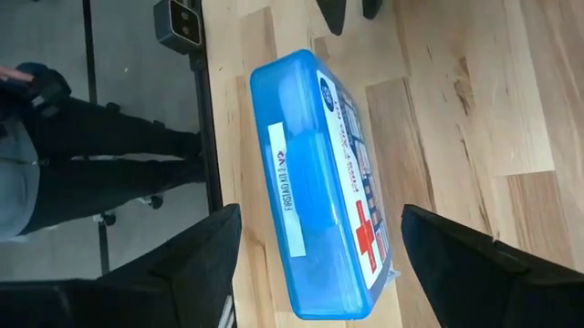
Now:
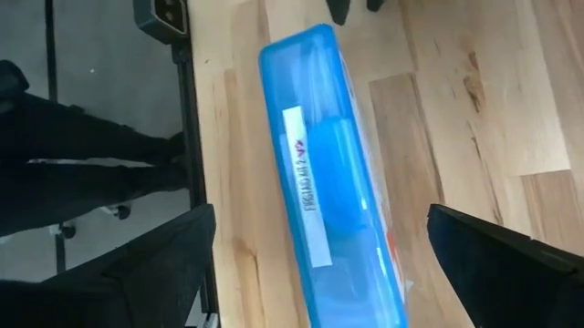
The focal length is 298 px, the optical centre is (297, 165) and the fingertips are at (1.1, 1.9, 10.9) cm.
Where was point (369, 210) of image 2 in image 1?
[338, 211]
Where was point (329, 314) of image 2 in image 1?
[306, 297]
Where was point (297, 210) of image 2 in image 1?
[279, 209]
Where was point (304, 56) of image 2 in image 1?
[286, 78]
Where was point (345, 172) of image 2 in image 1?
[317, 178]
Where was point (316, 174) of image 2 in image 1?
[293, 180]
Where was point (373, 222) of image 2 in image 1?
[341, 221]
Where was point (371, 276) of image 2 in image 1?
[338, 266]
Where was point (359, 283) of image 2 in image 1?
[329, 272]
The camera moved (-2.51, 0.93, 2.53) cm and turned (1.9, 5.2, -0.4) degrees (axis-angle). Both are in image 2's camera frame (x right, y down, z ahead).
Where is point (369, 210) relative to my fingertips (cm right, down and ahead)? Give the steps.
Same point in image 1: (338, 211)
Lens distortion: small
Without the rotation = (338, 211) rotated by (-1.9, -5.2, 0.4) degrees = (311, 221)
Shift in x = 311 − 369 = -58 px
Pixels from centre = 311 − 297 = 14 px
Depth = (focal length × move right − pixels from centre × move ahead) / shift = (298 × (-2.51) − 14 × 2.53) / (-58) = (-747.98 − 35.42) / (-58) = -783.4 / (-58) = 13.5 cm
Right of the camera = (x − centre x) × depth / focal length = (369 − 297) × 13.5 / 298 = 3.3 cm
Down from the camera = (y − centre y) × depth / focal length = (210 − 165) × 13.5 / 298 = 2.0 cm
Offset = (right, down, depth) − fingertips = (3.3, 2.0, 13.5) − (1.1, 1.9, 10.9) = (2.2, 0.1, 2.6) cm
Between the fingers? no
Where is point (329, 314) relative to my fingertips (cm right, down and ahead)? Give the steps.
Same point in image 1: (306, 297)
Lens distortion: small
Without the rotation = (306, 297) rotated by (-1.9, -5.2, 0.4) degrees = (278, 309)
Shift in x = 278 − 329 = -51 px
Pixels from centre = 278 − 297 = -19 px
Depth = (focal length × move right − pixels from centre × move ahead) / shift = (298 × (-2.51) − (-19) × 2.53) / (-51) = (-747.98 − (-48.07)) / (-51) = -699.91 / (-51) = 13.7 cm
Right of the camera ≈ 1.5 cm
Down from the camera ≈ 7.0 cm
Offset = (right, down, depth) − fingertips = (1.5, 7.0, 13.7) − (1.1, 1.9, 10.9) = (0.4, 5.1, 2.8) cm
Between the fingers? no
